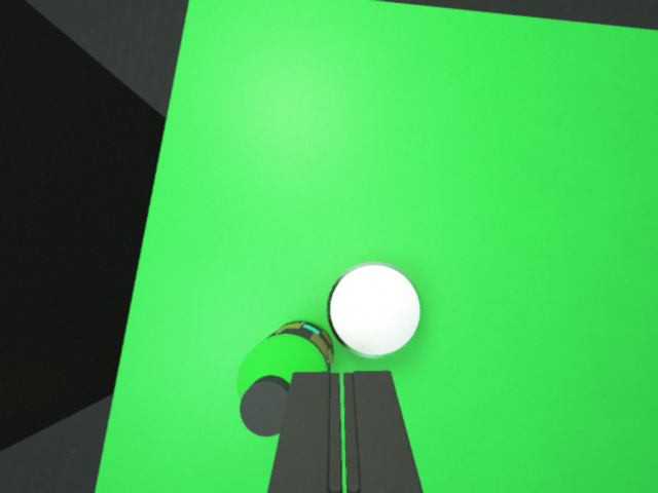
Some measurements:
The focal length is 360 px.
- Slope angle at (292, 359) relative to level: 59 degrees
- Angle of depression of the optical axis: 85 degrees
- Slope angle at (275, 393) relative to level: 0 degrees
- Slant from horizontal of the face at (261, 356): 59 degrees
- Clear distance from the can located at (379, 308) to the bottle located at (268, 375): 0.3 inches
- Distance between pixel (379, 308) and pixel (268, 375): 5.1 inches
